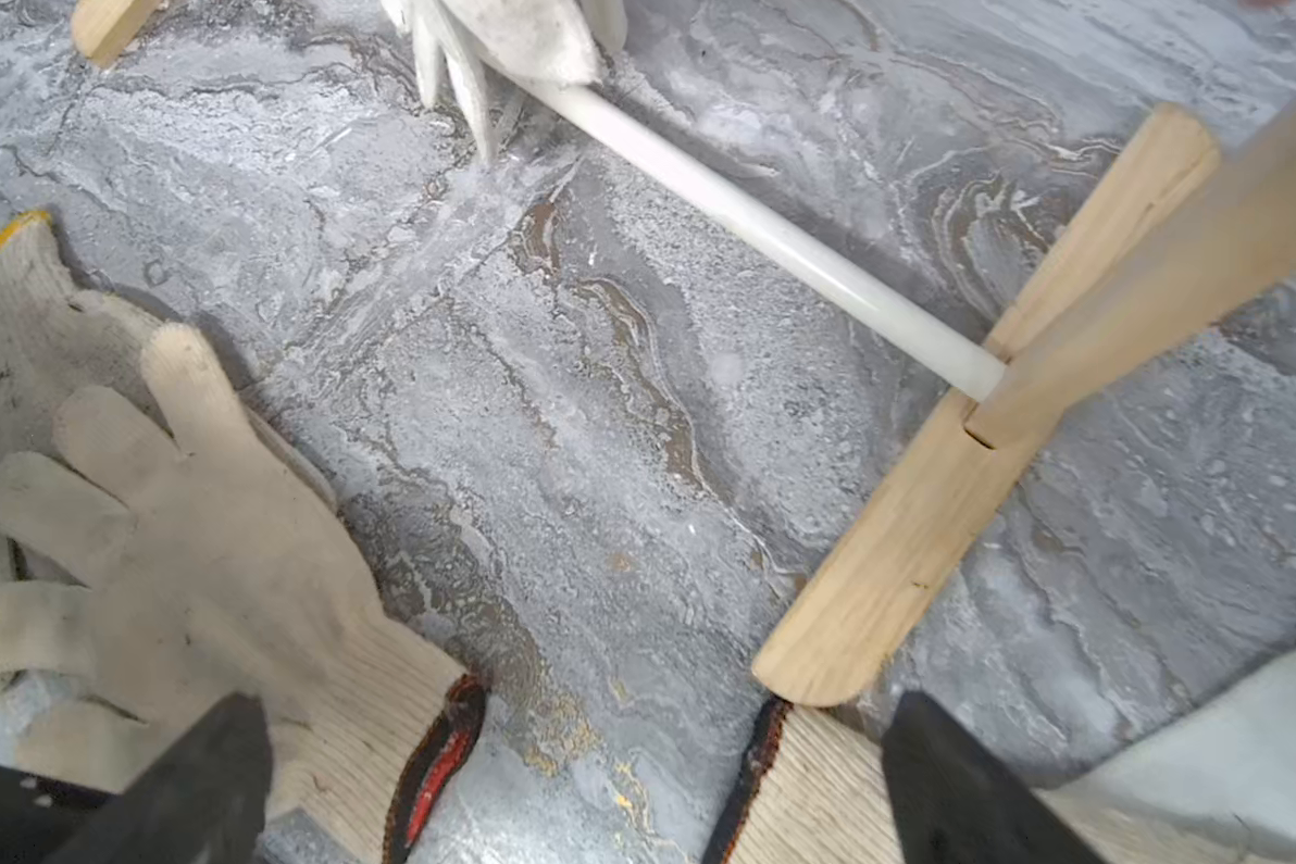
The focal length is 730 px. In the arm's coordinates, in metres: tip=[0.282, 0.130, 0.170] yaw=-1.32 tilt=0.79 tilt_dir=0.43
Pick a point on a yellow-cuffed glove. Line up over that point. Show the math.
Yellow-cuffed glove: pixel (8, 318)
Where the gripper would land: (665, 636)
Offset right in the image ≈ -0.294 m
Offset up in the image ≈ 0.120 m
Image right, in the arm's axes = (cos(yaw), sin(yaw)) = (cos(-1.32), sin(-1.32)) = (0.248, -0.969)
Image up, in the arm's axes = (-sin(yaw), cos(yaw)) = (0.969, 0.248)
Move = offset right · image right + offset up · image up = -0.294 · (0.248, -0.969) + 0.120 · (0.969, 0.248) = (0.043, 0.315) m
New position = tip + move = (0.282, 0.130) + (0.043, 0.315) = (0.325, 0.445) m
Length of the move = √(0.043² + 0.315²) = 0.318 m
Already lined up (within 0.02 m)? 0.318 ≥ 0.02, so no
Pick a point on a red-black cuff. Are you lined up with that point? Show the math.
Red-black cuff: pixel (436, 771)
Where the gripper would land: (665, 636)
Offset right in the image ≈ -0.079 m
Offset up in the image ≈ -0.041 m
Image right, in the arm's axes = (cos(yaw), sin(yaw)) = (cos(-1.32), sin(-1.32)) = (0.248, -0.969)
Image up, in the arm's axes = (-sin(yaw), cos(yaw)) = (0.969, 0.248)
Move = offset right · image right + offset up · image up = -0.079 · (0.248, -0.969) + (-0.041) · (0.969, 0.248) = (-0.059, 0.066) m
New position = tip + move = (0.282, 0.130) + (-0.059, 0.066) = (0.223, 0.196) m
Length of the move = √((-0.059)² + 0.066²) = 0.089 m
Lined up (within 0.02 m)? 0.089 ≥ 0.02, so no
